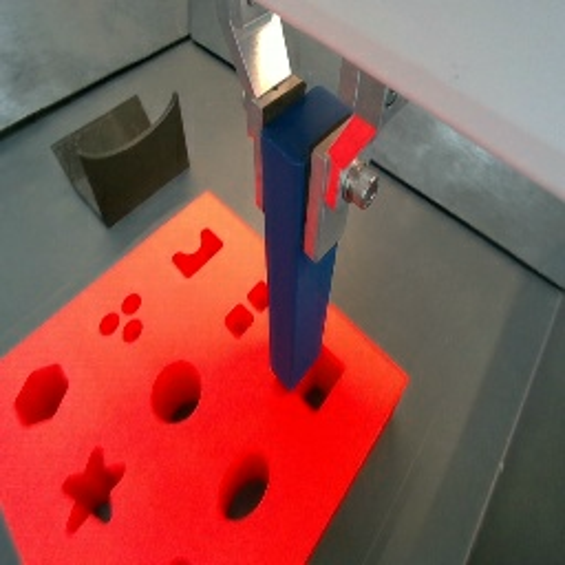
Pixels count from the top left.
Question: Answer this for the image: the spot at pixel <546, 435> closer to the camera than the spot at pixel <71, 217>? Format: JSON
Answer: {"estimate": true}

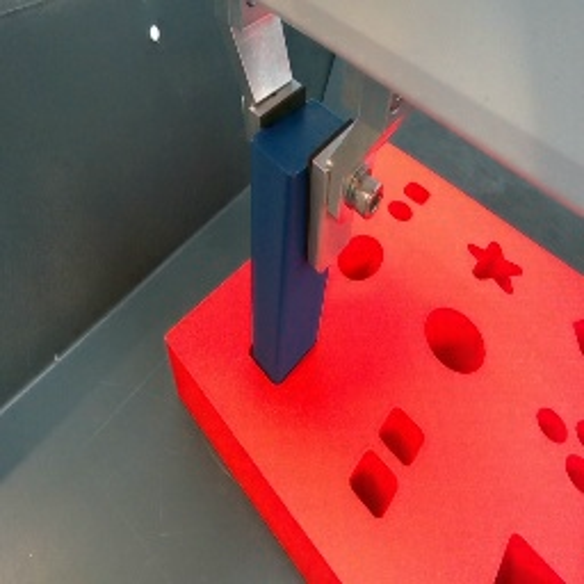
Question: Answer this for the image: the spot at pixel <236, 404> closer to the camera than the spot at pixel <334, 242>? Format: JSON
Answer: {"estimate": false}

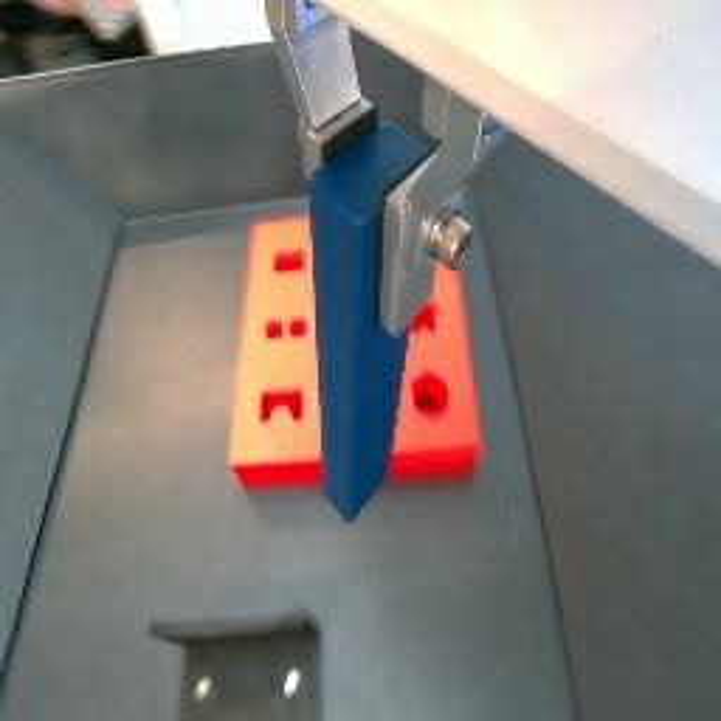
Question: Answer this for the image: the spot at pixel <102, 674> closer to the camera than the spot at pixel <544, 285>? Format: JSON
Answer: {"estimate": true}

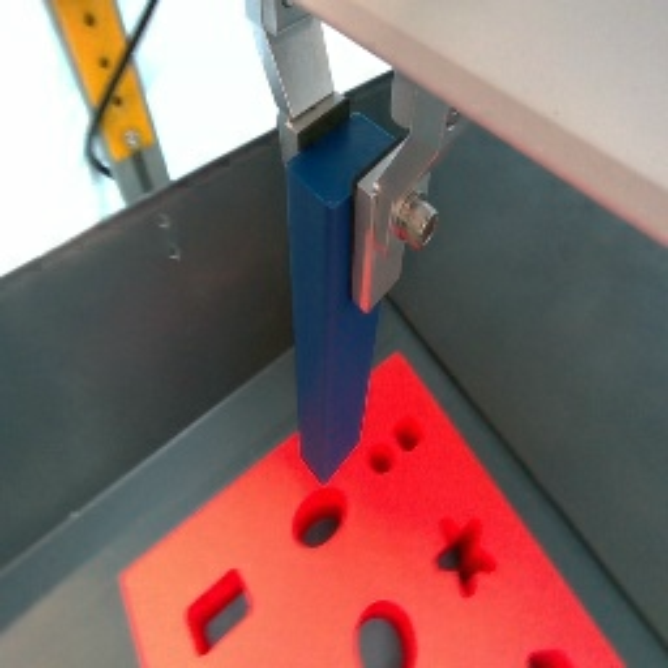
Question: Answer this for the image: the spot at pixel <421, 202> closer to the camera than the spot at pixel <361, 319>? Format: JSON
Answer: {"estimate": true}

